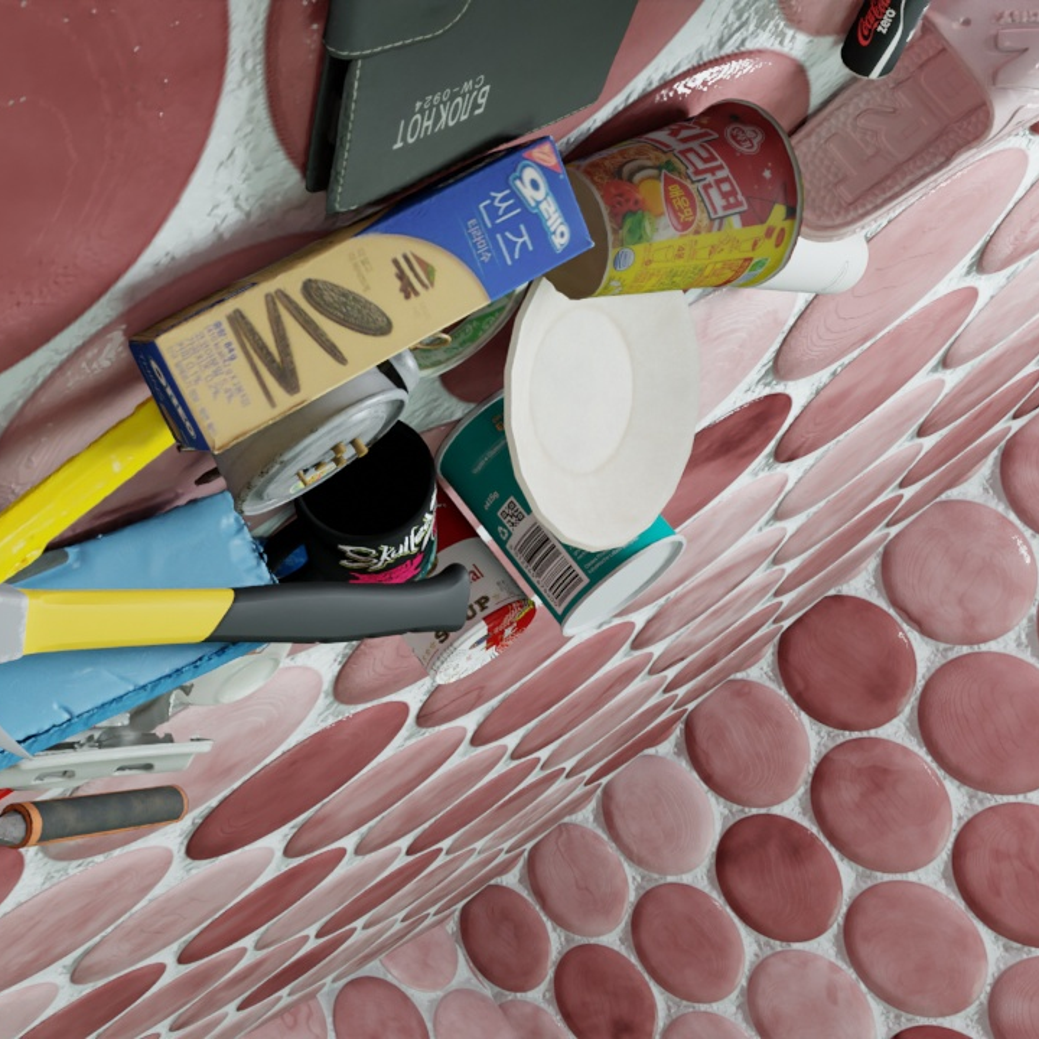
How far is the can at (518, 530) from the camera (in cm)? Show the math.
Edge pixels: (472, 411), (634, 599)
Real size ~ 16.5 cm
Size in the image = sqrt((634 - 472)**2 + (599 - 411)**2) = 248 px
Focal length ~ 1320 px
Distance = focal length * real size / size in the image = 1320 * 16.5 / 248 = 87.8 cm
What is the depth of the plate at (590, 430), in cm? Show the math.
Edge pixels: (601, 298), (601, 550)
Real size ~ 15.1 cm
Size in the image = 550 - 298 = 252 px
Distance = focal length * real size / size in the image = 1320 * 15.1 / 252 = 79.1 cm
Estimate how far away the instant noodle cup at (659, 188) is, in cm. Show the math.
Edge pixels: (573, 190), (803, 190)
Real size ~ 11.9 cm
Size in the image = 803 - 573 = 230 px
Distance = focal length * real size / size in the image = 1320 * 11.9 / 230 = 68.3 cm
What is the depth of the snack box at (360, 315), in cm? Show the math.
Edge pixels: (155, 403), (572, 183)
Real size ~ 20.9 cm
Size in the image = sqrt((572 - 155)**2 + (403 - 183)**2) = 471 px
Distance = focal length * real size / size in the image = 1320 * 20.9 / 471 = 58.6 cm
